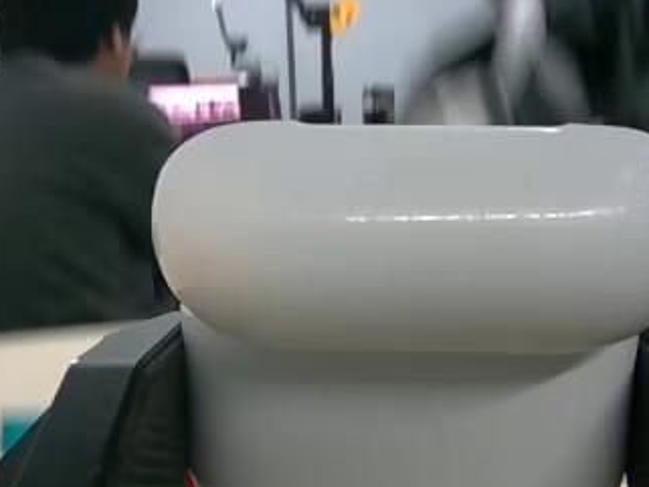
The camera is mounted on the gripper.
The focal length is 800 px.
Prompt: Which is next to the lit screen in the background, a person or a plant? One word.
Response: Person

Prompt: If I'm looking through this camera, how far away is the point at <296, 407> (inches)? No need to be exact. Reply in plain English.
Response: Its depth is about 3 inches.

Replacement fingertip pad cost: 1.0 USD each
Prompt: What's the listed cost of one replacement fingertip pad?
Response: One replacement fingertip pad costs 1.0 USD.

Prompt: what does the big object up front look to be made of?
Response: It looks like smooth, glossy plastic.

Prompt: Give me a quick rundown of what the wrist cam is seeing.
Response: A glossy white object with rounded ends fills the foreground, with dark gripper parts at either side below it. The background is blurry, with a dark-haired person in dark clothing on the left and a lit pinkish screen near them. Some dark equipment and a small yellow-orange item stand out against a pale wall.

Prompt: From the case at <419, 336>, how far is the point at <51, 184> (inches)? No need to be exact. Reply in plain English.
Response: Straight line: 36 inches.

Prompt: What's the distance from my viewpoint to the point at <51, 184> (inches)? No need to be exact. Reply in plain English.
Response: 36 inches or so.

